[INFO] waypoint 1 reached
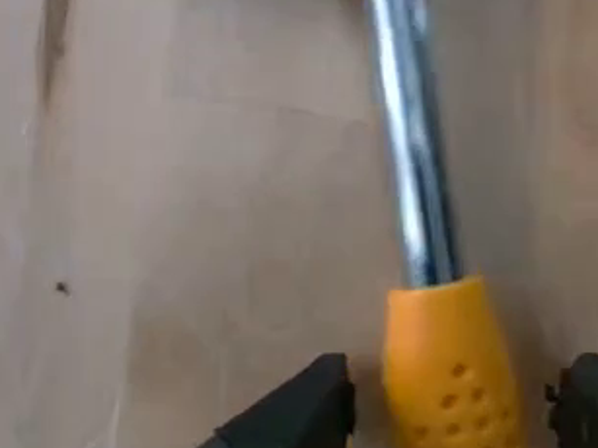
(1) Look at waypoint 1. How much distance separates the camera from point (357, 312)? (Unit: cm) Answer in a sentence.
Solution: The camera is 11cm from point (357, 312).
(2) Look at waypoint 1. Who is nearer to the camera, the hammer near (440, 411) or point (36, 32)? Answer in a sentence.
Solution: The nearer one is the hammer near (440, 411).
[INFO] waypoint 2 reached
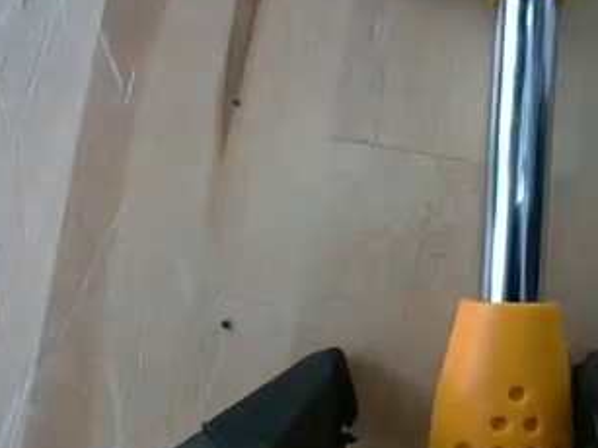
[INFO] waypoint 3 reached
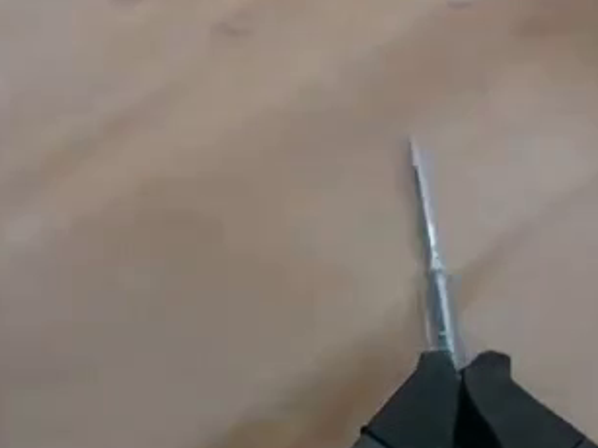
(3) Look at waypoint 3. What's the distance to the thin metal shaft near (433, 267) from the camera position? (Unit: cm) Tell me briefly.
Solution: 11cm, roughly.
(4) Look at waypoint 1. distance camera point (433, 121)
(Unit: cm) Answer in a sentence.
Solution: It's roughly 10cm from the lens.
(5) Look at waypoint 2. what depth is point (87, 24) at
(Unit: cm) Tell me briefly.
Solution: Estimated at 12cm.
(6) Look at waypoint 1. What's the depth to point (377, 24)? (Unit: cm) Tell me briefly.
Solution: Looks like 10cm.
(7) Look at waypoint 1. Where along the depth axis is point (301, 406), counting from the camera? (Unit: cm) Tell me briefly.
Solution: 8cm or so.
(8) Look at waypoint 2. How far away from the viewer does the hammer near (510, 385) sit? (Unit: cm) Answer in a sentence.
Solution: Its depth is about 8cm.
